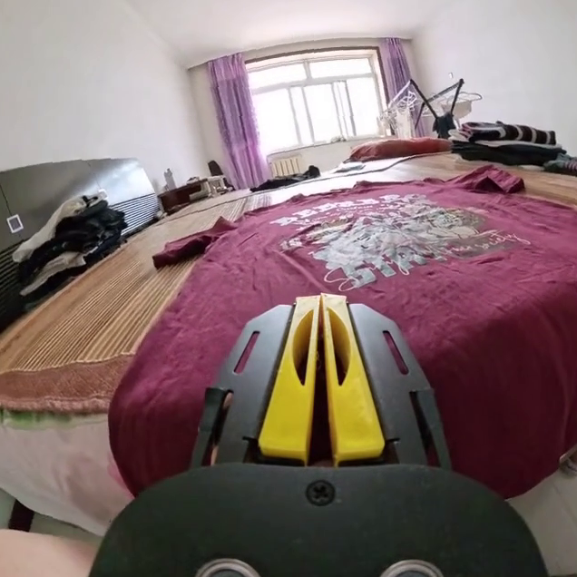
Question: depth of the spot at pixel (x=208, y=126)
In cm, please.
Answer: about 393.9cm

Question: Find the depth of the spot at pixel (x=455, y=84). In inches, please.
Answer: about 92.0in

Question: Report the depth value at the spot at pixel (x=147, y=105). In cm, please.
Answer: about 246.1cm

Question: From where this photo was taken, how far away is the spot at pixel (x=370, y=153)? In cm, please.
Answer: about 165.2cm

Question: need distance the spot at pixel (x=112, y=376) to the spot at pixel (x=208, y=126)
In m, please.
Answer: about 4.926m

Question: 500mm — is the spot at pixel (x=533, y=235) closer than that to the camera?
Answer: yes

